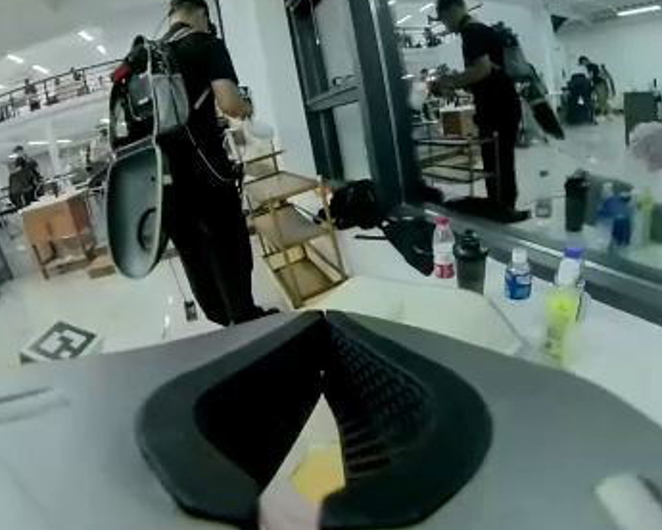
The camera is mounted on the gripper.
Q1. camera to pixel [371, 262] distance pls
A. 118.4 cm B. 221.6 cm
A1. A

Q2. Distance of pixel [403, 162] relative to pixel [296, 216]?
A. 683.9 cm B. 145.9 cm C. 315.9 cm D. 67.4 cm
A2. D

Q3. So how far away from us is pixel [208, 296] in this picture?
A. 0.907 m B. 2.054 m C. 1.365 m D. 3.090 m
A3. C

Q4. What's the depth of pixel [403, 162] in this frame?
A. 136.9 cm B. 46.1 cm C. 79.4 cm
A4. A

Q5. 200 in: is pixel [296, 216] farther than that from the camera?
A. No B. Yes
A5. A

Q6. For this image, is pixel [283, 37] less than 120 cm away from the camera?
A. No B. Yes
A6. A

